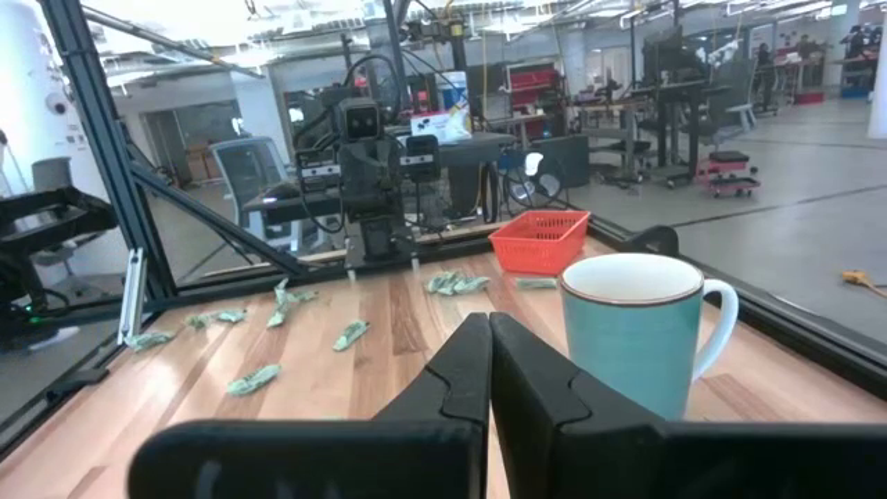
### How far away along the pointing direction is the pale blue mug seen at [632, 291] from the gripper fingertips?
170 mm

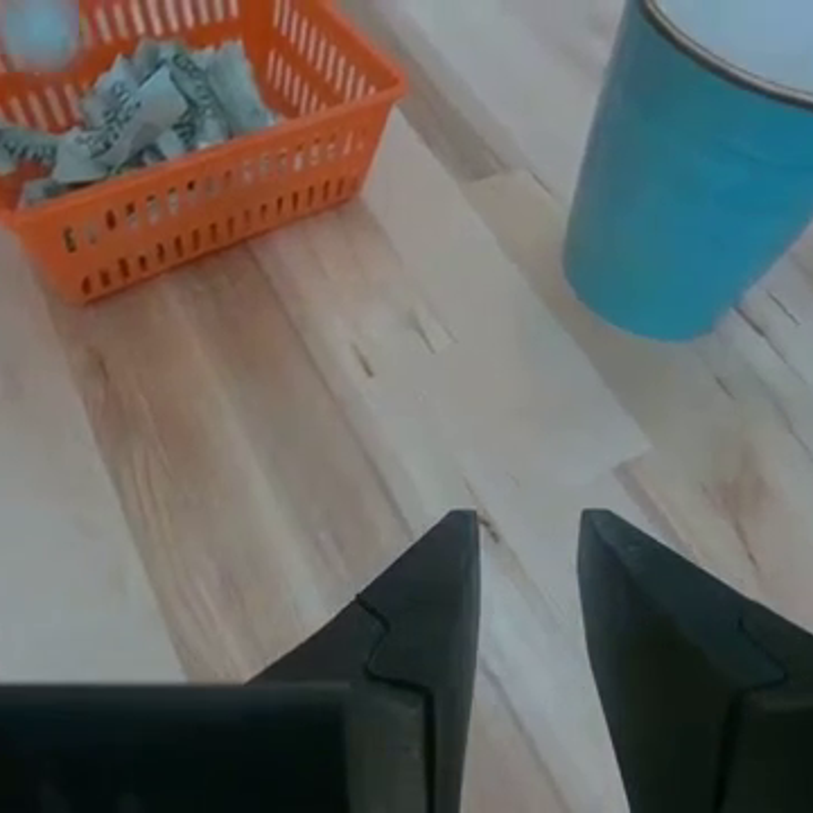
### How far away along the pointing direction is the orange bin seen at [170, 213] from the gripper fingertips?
162 mm

